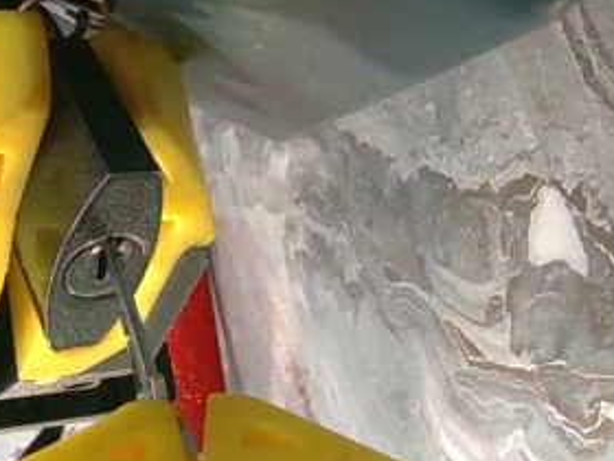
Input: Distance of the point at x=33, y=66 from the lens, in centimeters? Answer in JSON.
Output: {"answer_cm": 10.5}
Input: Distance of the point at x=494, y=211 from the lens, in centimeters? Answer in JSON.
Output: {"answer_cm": 21.5}
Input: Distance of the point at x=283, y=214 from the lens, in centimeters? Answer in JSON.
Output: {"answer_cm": 40.6}
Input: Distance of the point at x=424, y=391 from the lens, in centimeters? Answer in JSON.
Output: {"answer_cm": 26.2}
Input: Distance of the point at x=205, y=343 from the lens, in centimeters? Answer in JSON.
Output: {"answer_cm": 54.6}
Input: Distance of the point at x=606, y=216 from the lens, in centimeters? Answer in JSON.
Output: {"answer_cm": 17.3}
